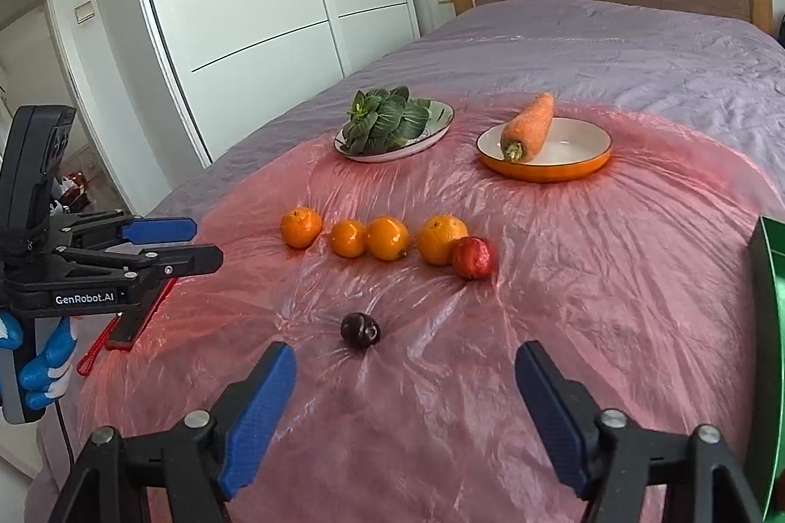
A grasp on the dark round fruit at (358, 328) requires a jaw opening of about 1.1 inches.
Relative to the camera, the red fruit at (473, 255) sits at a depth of 10.6 inches.
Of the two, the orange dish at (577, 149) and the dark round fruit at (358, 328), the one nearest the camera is the dark round fruit.
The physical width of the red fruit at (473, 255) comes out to 1.3 inches.
